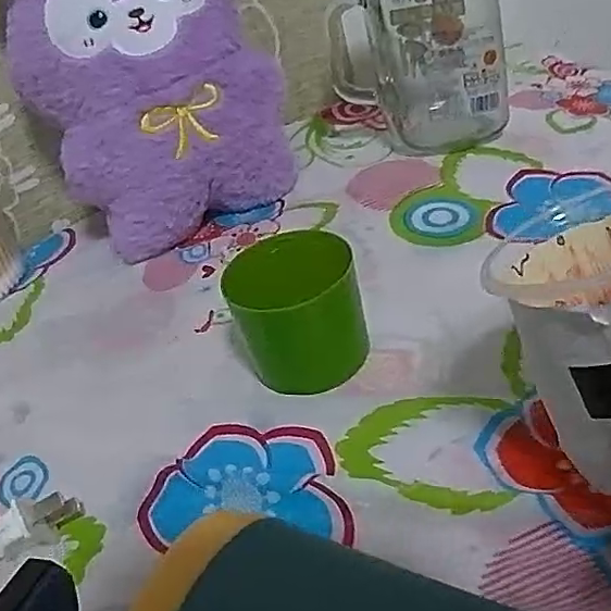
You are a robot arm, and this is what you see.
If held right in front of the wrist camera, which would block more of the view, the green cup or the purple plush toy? the purple plush toy
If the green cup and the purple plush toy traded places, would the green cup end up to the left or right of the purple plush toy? left
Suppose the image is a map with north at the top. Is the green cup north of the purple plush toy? no
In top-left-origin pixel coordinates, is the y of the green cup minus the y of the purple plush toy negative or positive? positive
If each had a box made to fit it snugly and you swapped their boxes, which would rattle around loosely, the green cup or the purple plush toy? the green cup
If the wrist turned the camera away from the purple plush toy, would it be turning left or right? right
